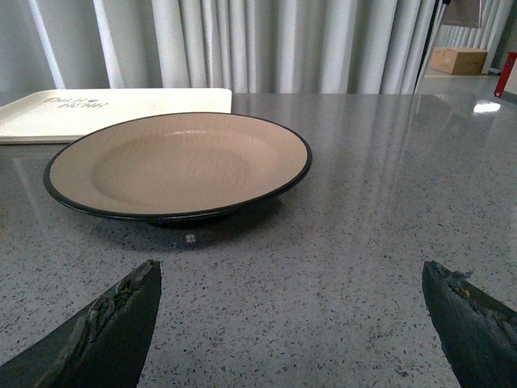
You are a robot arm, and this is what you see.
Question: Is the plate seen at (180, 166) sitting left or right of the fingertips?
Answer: Left.

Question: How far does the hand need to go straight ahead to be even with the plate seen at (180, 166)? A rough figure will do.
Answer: About 0.22 metres.

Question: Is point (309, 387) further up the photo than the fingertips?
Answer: No.

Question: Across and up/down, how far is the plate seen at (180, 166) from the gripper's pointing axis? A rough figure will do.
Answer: 0.09 metres to the left, then 0.07 metres down.

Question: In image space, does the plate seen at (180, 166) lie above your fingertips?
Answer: Yes.

